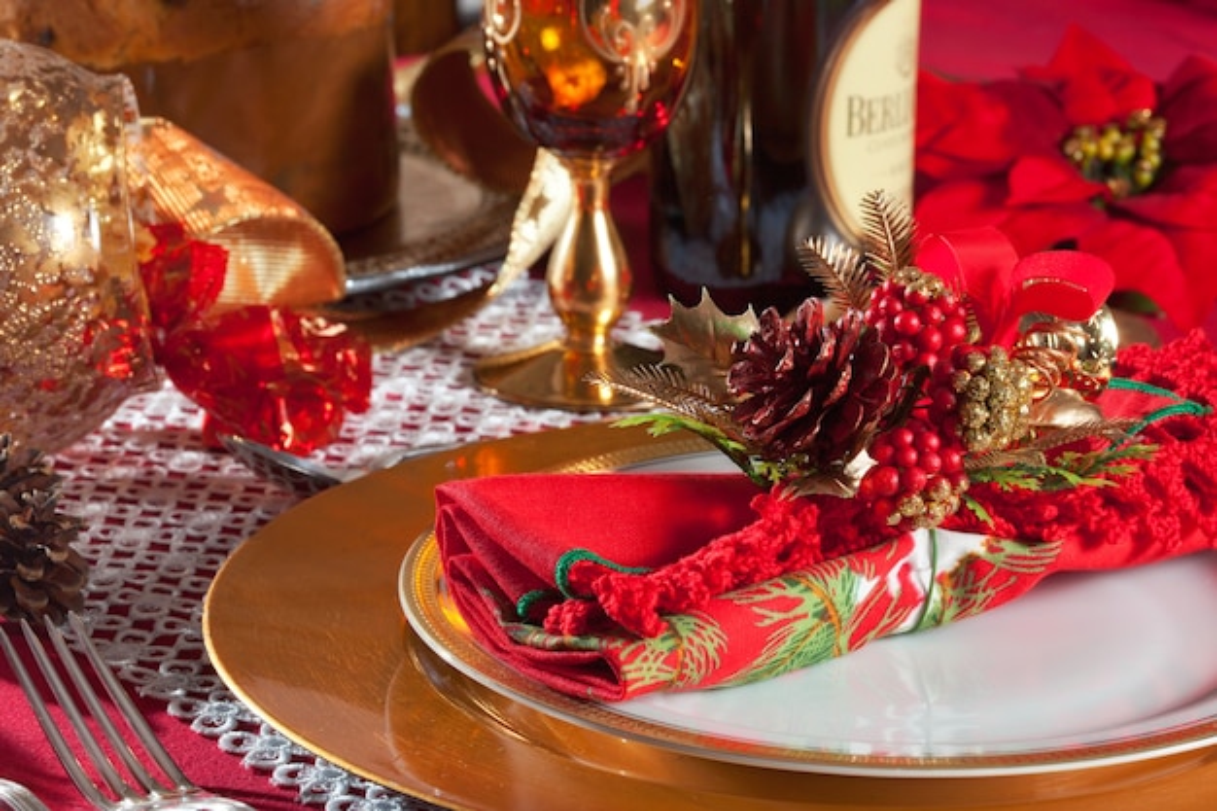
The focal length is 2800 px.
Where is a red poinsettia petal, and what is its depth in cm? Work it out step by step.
Location: (1095, 80)
Opposite edges: (1025, 69), (1151, 107)
Size in the image = sqrt((1151 - 1025)^2 + (107 - 69)^2) = 132 px
Physical size ≈ 4.6 cm
Depth = focal length * physical size / size in the image = 2800 * 4.6 / 132 = 97.6 cm
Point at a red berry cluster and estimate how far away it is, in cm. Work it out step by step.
Location: (932, 421)
Opposite edges: (914, 526), (922, 273)
Size in the image = sqrt((922 - 914)^2 + (526 - 273)^2) = 253 px
Physical size ≈ 6.0 cm
Depth = focal length * physical size / size in the image = 2800 * 6.0 / 253 = 66.4 cm
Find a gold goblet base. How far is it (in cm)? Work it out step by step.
Location: (560, 376)
Opposite edges: (475, 378), (660, 358)
Size in the image = sqrt((660 - 475)^2 + (378 - 358)^2) = 186 px
Physical size ≈ 5.9 cm
Depth = focal length * physical size / size in the image = 2800 * 5.9 / 186 = 88.8 cm
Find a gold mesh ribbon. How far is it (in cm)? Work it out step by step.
Location: (236, 220)
Opposite edges: (135, 141), (337, 298)
Size in the image = sqrt((337 - 135)^2 + (298 - 141)^2) = 256 px
Physical size ≈ 7.8 cm
Depth = focal length * physical size / size in the image = 2800 * 7.8 / 256 = 85.3 cm
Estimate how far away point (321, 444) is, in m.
0.845
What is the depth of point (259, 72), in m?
0.916
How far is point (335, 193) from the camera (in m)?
0.960
